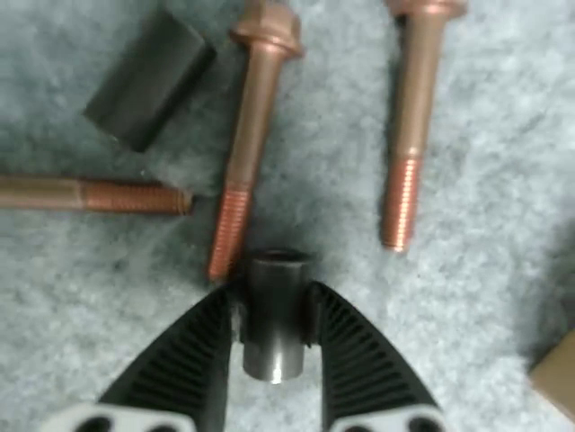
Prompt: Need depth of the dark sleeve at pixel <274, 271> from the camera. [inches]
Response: 4.1 inches.

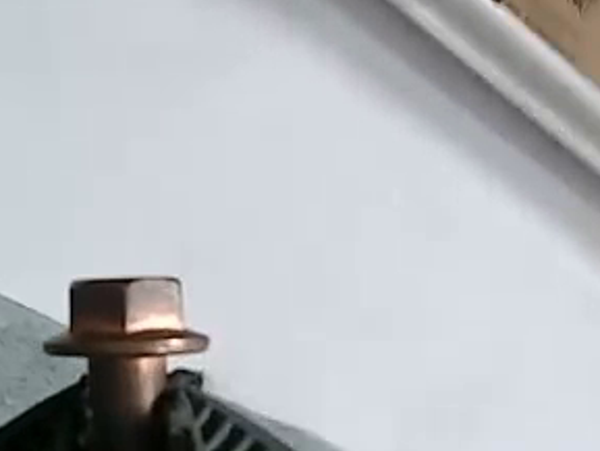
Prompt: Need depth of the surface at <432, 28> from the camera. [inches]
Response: 19.1 inches.

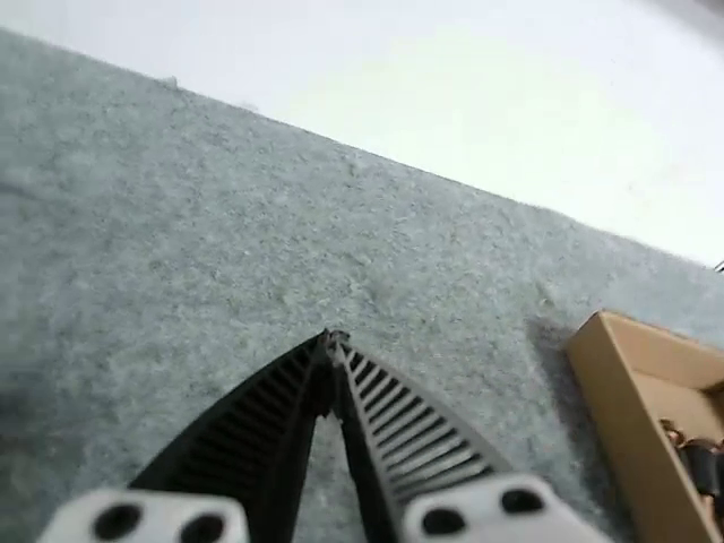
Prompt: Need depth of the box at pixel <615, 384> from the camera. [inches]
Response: 12.1 inches.

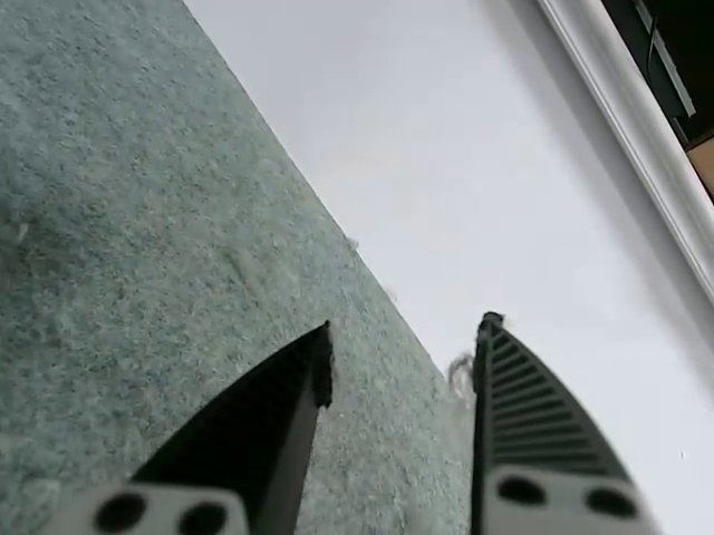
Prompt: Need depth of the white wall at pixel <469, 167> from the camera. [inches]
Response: 16.9 inches.

